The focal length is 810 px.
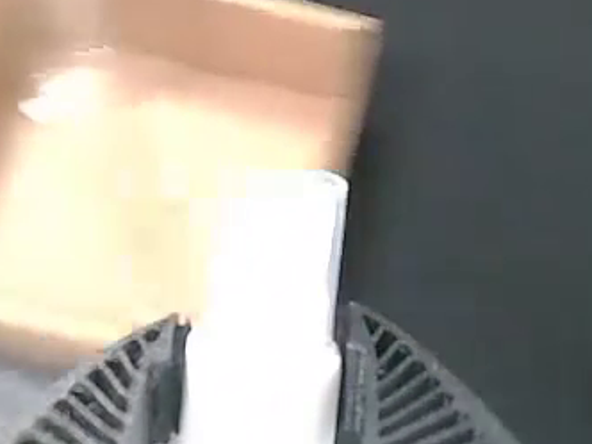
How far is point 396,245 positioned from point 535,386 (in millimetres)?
73

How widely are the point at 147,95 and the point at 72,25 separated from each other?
0.05 m

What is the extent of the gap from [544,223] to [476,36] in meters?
0.09

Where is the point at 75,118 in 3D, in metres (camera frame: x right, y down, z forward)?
(-0.091, -0.043, 0.329)

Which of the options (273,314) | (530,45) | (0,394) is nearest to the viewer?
(273,314)

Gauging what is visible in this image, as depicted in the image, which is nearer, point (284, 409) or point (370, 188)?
point (284, 409)

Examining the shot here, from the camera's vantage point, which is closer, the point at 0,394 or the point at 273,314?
the point at 273,314

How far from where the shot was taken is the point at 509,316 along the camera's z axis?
1.047ft

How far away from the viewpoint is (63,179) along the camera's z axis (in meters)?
0.32

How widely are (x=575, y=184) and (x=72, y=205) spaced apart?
206 millimetres

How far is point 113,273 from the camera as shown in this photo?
30.9 cm

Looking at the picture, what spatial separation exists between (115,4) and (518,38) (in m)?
0.18

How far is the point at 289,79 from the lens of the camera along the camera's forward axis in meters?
0.34

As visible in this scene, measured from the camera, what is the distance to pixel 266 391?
0.383ft

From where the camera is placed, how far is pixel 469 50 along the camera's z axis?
358mm

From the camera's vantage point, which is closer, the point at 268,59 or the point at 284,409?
the point at 284,409

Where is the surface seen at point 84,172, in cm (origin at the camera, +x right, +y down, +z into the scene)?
(-8.5, -2.0, 32.1)

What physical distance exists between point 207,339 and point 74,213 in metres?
0.21

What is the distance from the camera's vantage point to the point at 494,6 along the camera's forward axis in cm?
36.7

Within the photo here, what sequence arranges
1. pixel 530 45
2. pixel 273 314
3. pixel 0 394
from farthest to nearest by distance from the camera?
1. pixel 530 45
2. pixel 0 394
3. pixel 273 314

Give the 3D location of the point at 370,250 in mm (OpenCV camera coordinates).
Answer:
(29, 11, 323)

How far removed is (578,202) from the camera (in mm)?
338

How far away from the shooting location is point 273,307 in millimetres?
115
